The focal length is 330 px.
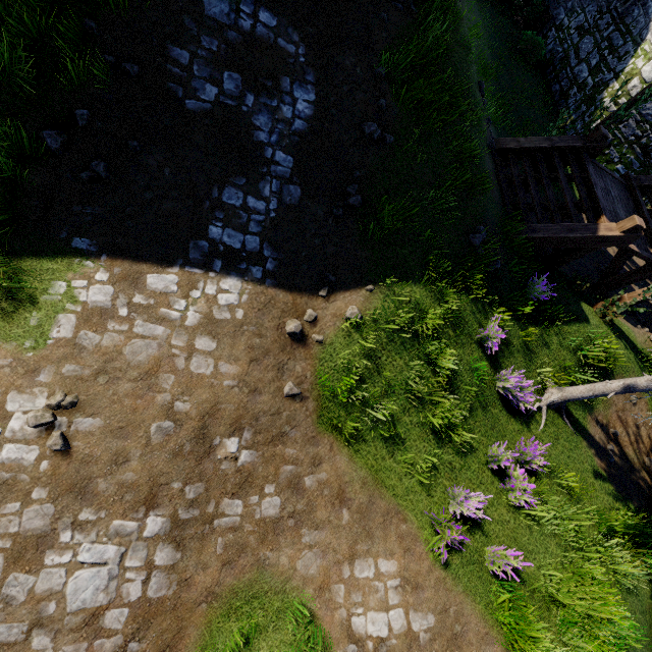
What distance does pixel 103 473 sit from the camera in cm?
409

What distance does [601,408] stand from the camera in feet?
28.5

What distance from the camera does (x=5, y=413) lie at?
3928 millimetres

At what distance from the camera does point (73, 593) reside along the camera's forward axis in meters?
3.73

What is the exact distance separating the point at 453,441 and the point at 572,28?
79.8ft

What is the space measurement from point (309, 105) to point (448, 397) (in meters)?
5.87

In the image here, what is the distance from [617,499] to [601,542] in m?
1.69

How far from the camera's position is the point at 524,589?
5613 mm

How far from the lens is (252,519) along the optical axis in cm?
471

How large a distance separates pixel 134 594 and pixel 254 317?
3849 mm

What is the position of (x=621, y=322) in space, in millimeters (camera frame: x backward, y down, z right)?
(-9922, -109, 9007)

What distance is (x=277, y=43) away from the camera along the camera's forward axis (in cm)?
574

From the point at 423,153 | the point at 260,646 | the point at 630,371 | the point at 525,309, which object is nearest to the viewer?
the point at 260,646

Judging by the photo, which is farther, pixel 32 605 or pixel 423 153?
pixel 423 153

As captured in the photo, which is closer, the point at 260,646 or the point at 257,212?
the point at 260,646

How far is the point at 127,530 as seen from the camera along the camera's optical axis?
406 cm

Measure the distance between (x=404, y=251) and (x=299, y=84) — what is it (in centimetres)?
357

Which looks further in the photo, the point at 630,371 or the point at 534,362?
the point at 630,371

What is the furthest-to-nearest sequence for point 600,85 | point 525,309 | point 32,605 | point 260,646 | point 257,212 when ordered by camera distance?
point 600,85, point 525,309, point 257,212, point 260,646, point 32,605

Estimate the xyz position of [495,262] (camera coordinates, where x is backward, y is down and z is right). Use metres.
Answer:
(-7.40, -1.45, 3.85)

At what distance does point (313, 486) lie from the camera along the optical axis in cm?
518

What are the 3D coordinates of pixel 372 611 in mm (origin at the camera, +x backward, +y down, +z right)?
(-4715, 4133, 670)

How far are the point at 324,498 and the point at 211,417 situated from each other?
2212 mm
